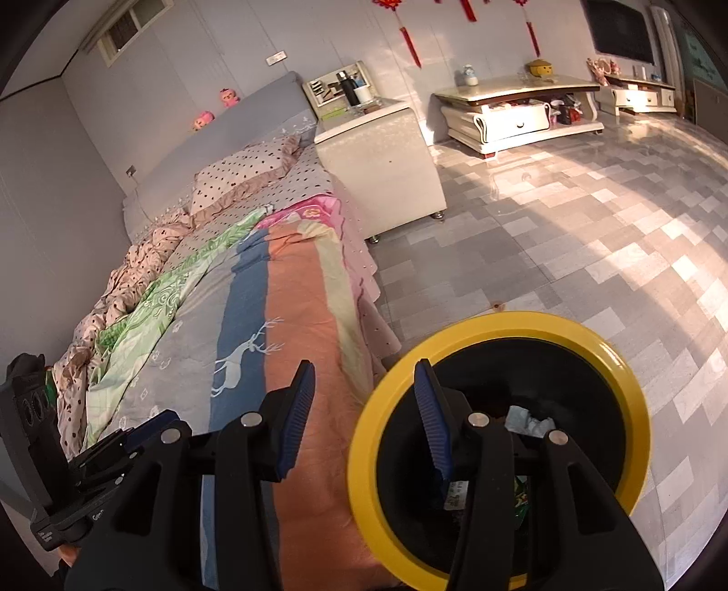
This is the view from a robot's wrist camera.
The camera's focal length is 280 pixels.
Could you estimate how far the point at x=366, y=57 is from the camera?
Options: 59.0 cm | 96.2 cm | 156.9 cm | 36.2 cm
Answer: 156.9 cm
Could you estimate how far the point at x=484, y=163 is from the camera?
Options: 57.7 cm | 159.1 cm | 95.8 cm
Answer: 159.1 cm
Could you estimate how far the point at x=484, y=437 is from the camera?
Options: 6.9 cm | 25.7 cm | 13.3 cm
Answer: 6.9 cm
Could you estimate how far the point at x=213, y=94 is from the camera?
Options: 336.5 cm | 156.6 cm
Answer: 156.6 cm
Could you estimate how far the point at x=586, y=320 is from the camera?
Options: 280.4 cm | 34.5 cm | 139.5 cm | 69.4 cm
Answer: 69.4 cm
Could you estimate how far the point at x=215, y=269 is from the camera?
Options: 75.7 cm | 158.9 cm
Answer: 75.7 cm
